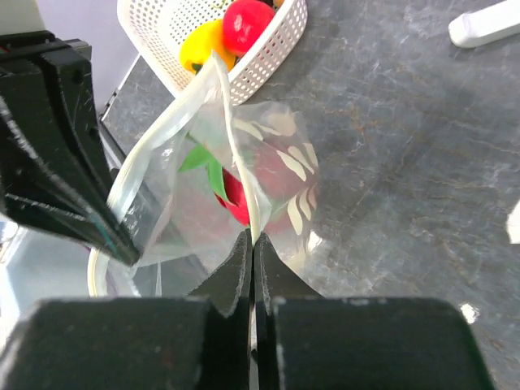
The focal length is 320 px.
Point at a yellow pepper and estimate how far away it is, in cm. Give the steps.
Position in the image: (205, 40)
Endpoints: (179, 61), (223, 44)
Size in pixels = √((223 - 179)² + (61 - 44)²) = 47 px
Real size ≈ 7.1 cm
Depth = focal length × real size / size in pixels = 320 × 7.1 / 47 = 48.3 cm
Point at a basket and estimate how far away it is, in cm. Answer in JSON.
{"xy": [158, 26], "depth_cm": 60.1}
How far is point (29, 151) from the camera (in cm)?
15.0
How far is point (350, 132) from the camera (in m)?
0.400
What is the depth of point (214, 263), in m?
0.480
